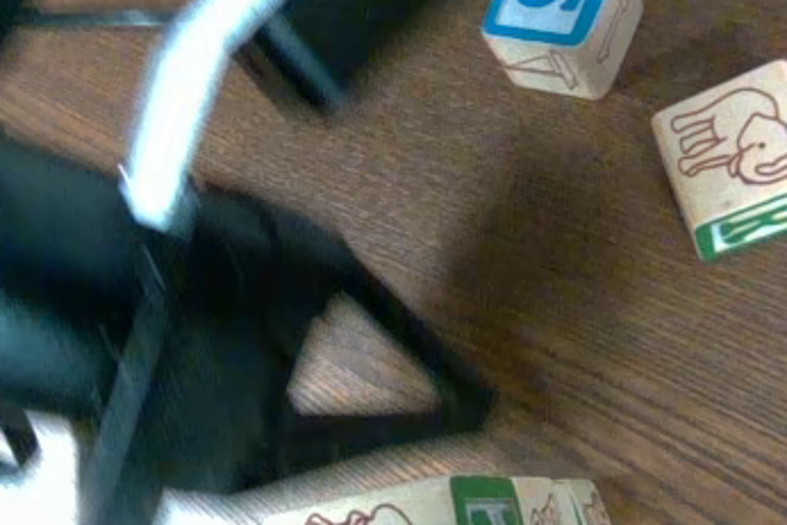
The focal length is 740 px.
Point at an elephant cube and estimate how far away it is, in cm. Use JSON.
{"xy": [738, 137], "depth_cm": 16.7}
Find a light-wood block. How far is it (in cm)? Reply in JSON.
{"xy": [567, 7], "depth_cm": 19.3}
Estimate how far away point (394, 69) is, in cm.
25.3
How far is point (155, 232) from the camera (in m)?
0.140
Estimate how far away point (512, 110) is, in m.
0.229
